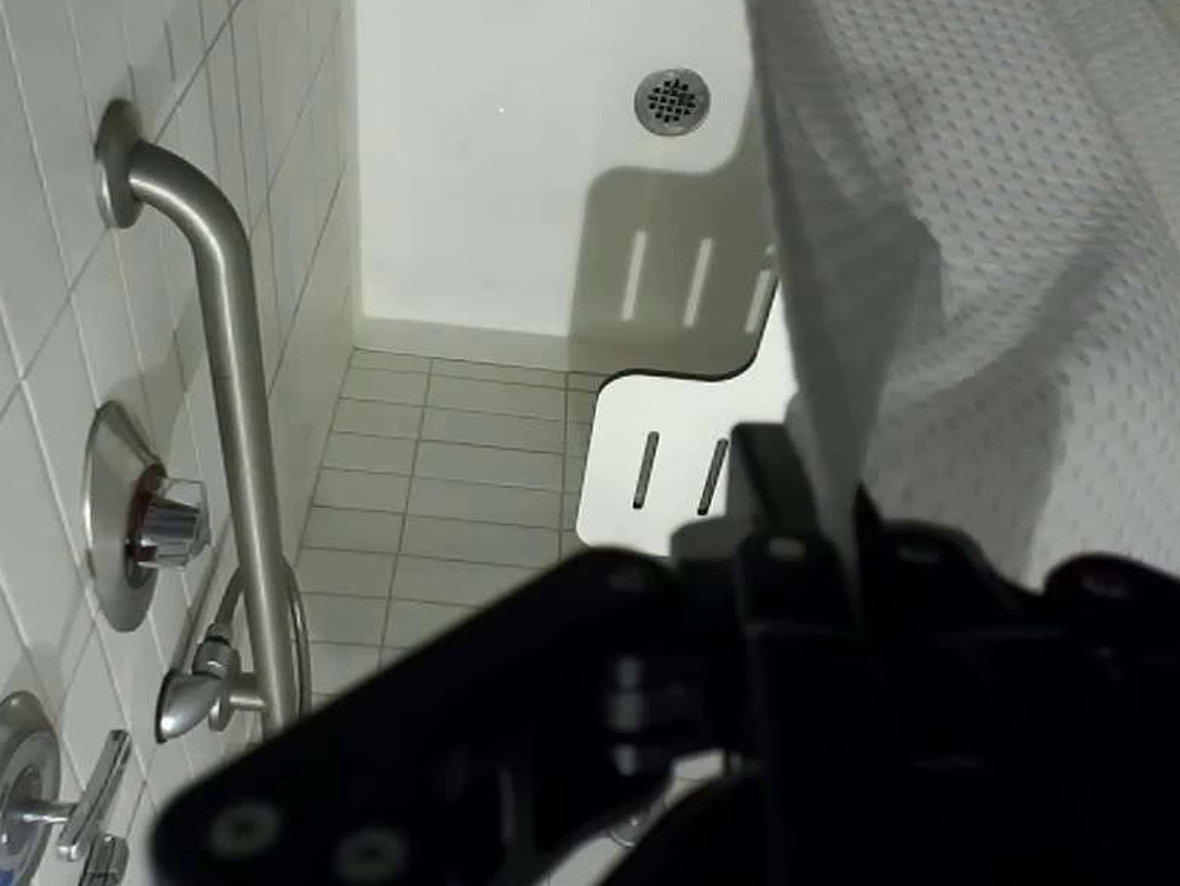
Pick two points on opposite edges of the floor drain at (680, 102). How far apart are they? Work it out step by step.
True size ≈ 11.3 cm
Opposite edges: (634, 102), (709, 102)
Apparent size = 709 − 634 = 75 px
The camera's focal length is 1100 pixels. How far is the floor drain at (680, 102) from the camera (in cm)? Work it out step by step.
Distance = focal length × true size / apparent size = 1100 × 11.3 / 75 = 165.7 cm
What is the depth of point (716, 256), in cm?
184.7
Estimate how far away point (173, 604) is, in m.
0.96
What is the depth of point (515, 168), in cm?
173.6
